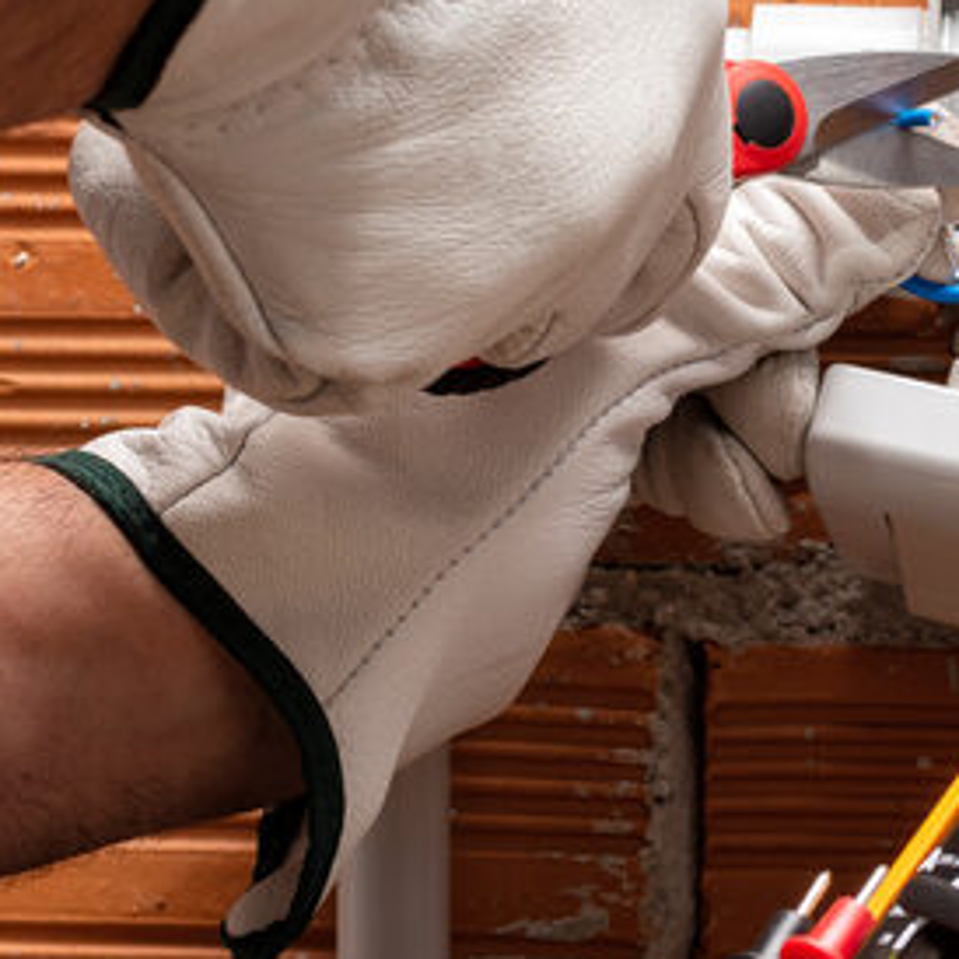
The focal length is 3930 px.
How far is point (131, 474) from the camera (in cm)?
88.4
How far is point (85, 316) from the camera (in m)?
1.053
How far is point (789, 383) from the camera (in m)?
0.932
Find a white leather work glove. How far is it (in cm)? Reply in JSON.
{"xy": [449, 516], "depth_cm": 87.6}
